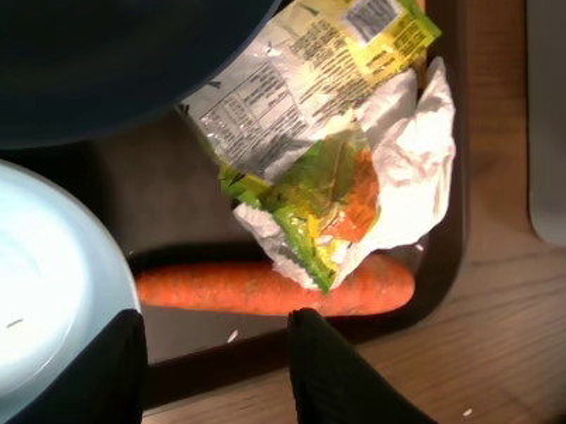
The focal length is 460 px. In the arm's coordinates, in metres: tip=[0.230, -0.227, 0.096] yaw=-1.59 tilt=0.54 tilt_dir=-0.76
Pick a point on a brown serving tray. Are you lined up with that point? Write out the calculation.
Brown serving tray: pixel (140, 175)
Going straight down, the gripper lands at: (123, 235)
Gap right in the picture ≈ 0.008 m
Gap up in the picture ≈ 0.025 m
Picture right, in the arm's axes = (cos(yaw), sin(yaw)) = (cos(-1.59), sin(-1.59)) = (-0.019, -1.000)
Picture up, in the arm's axes = (-sin(yaw), cos(yaw)) = (1.000, -0.019)
Move = gap right × picture right + gap up × picture up = 0.008 × (-0.019, -1.000) + 0.025 × (1.000, -0.019) = (0.025, -0.008) m
Goal = tip + move = (0.230, -0.227) + (0.025, -0.008) = (0.255, -0.235) m
Distance to move = √(0.025² + (-0.008)²) = 0.026 m
Lined up (within 0.02 m)? 0.026 ≥ 0.02, so no
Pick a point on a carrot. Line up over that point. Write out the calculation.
Carrot: pixel (234, 288)
Going straight down, the gripper lands at: (123, 235)
Gap right in the picture ≈ 0.042 m
Gap up in the picture ≈ -0.020 m
Picture right, in the arm's axes = (cos(yaw), sin(yaw)) = (cos(-1.59), sin(-1.59)) = (-0.019, -1.000)
Picture up, in the arm's axes = (-sin(yaw), cos(yaw)) = (1.000, -0.019)
Move = gap right × picture right + gap up × picture up = 0.042 × (-0.019, -1.000) + (-0.020) × (1.000, -0.019) = (-0.021, -0.042) m
Goal = tip + move = (0.230, -0.227) + (-0.021, -0.042) = (0.209, -0.269) m
Distance to move = √((-0.021)² + (-0.042)²) = 0.047 m
Lined up before the move (within 0.02 m)? 0.047 ≥ 0.02, so no
